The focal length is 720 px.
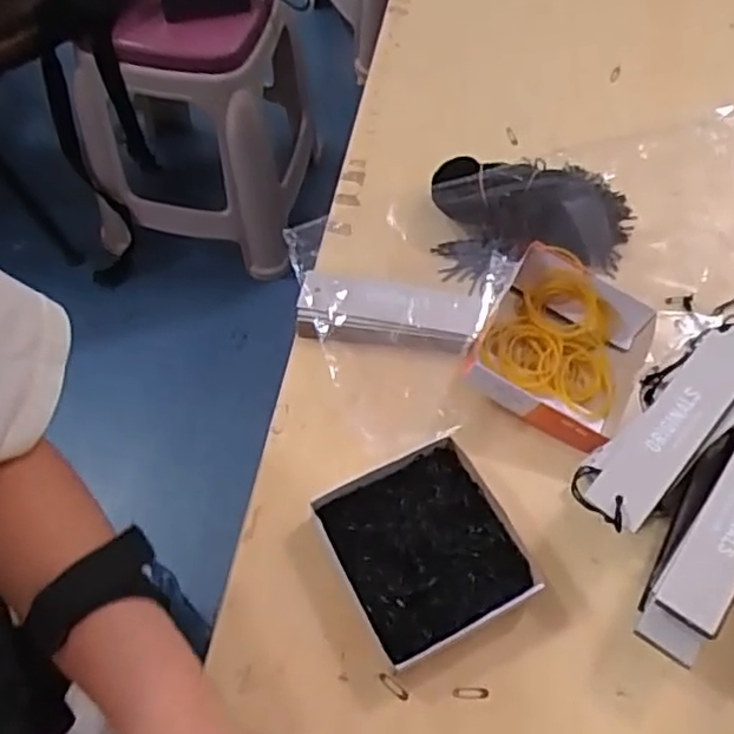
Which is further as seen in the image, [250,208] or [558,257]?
[250,208]

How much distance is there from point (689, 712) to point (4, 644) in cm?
36.1

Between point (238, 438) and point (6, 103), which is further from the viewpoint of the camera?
point (6, 103)

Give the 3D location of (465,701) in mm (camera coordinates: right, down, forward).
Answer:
(53, 181, 393)

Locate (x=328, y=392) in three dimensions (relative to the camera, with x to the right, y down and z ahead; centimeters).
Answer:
(-2.6, 1.7, 48.8)

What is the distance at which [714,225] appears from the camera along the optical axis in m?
0.524

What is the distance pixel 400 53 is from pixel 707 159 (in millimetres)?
476

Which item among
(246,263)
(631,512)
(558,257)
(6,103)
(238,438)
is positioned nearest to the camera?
(631,512)

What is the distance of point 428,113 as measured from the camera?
0.901 meters

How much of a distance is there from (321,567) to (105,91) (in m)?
1.013

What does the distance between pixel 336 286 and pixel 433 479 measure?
150mm

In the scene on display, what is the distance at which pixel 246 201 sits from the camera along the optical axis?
4.325 feet

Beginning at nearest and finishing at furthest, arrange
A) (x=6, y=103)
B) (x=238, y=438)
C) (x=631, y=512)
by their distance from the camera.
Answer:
(x=631, y=512) < (x=238, y=438) < (x=6, y=103)

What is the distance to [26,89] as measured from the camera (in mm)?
1781

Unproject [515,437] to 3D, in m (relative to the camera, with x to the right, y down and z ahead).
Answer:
(0.097, 0.046, 0.473)

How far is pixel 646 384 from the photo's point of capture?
1.623ft

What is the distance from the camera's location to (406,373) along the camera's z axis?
0.492 meters

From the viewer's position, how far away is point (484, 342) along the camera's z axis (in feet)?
1.568

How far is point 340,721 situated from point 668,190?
1.491 feet

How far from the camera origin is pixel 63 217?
1408 millimetres

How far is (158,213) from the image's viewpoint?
1354 millimetres

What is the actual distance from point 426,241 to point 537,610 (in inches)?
10.87

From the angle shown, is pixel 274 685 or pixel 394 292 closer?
pixel 274 685
